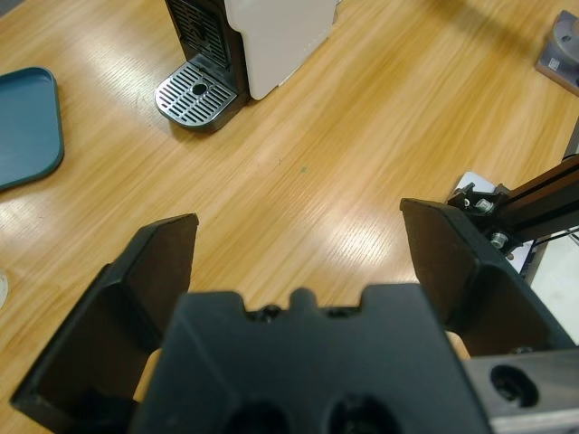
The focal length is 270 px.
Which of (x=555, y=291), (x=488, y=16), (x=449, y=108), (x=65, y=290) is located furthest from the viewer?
(x=488, y=16)

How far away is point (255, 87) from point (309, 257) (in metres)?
0.22

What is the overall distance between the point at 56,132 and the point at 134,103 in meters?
0.10

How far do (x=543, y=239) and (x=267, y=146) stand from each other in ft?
1.21

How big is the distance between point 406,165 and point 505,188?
0.12 metres

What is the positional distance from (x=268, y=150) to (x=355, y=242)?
0.16 meters

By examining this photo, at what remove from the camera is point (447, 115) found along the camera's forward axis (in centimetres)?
37.7

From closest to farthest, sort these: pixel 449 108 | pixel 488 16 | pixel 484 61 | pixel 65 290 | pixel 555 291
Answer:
pixel 65 290 < pixel 555 291 < pixel 449 108 < pixel 484 61 < pixel 488 16

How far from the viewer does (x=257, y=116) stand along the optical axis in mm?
355

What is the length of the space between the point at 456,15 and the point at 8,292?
73.1cm

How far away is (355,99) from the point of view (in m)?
0.37

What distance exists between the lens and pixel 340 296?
11.67 inches

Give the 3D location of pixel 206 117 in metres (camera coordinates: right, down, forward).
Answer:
(-0.106, -0.139, 0.320)

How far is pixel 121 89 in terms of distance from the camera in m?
0.35

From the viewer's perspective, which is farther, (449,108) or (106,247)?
(449,108)

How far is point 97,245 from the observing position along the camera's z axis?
0.962 feet

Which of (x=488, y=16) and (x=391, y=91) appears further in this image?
(x=488, y=16)

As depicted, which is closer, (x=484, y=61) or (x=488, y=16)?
(x=484, y=61)

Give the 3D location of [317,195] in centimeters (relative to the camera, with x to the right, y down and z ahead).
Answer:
(2.8, -4.8, 32.9)

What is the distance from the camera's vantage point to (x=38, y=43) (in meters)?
0.36

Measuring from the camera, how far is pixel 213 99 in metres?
0.33

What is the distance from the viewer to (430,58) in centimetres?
40.6

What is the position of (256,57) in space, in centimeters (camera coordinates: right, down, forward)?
(-4.3, -19.5, 29.5)
